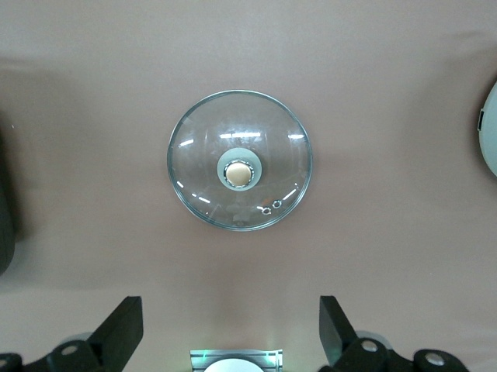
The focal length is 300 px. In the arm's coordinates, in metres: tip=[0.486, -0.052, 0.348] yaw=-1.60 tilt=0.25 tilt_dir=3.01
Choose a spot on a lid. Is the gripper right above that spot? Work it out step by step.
Lid: pixel (239, 160)
Where the gripper would land: (249, 157)
Error right in the image ≈ -0.016 m
Error up in the image ≈ -0.003 m
Image right, in the arm's axes = (cos(yaw), sin(yaw)) = (cos(-1.60), sin(-1.60)) = (-0.029, -1.000)
Image up, in the arm's axes = (-sin(yaw), cos(yaw)) = (1.000, -0.029)
Move = error right × image right + error up × image up = -0.016 × (-0.029, -1.000) + (-0.003) × (1.000, -0.029) = (-0.003, 0.016) m
Goal = tip + move = (0.486, -0.052) + (-0.003, 0.016) = (0.483, -0.036) m
Distance to move = √((-0.003)² + 0.016²) = 0.016 m
Lined up (within 0.02 m)? 0.016 < 0.02, so yes
